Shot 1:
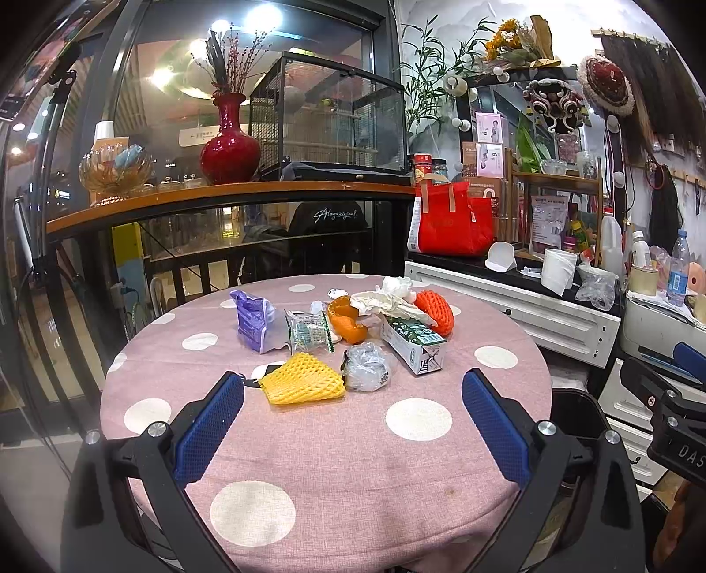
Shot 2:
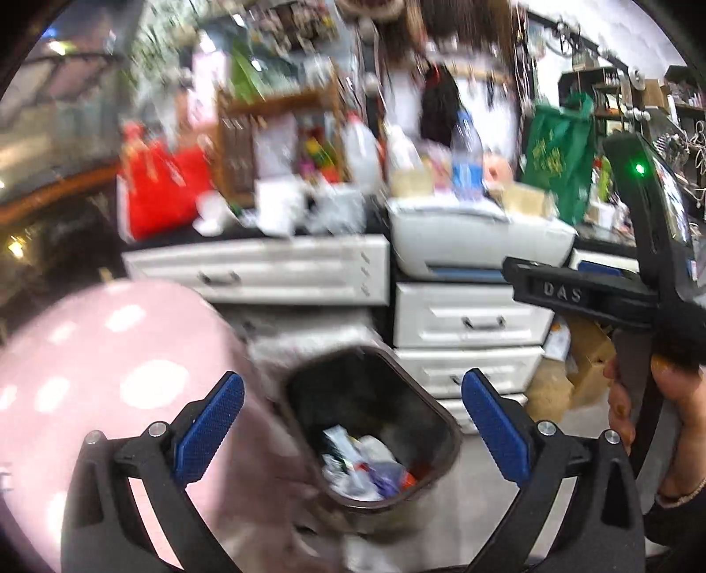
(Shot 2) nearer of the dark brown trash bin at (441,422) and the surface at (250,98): dark brown trash bin at (441,422)
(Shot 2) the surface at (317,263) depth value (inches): 22
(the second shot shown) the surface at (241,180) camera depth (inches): 33
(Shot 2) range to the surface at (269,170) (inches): 27
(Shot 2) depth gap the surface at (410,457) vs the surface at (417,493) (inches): 9
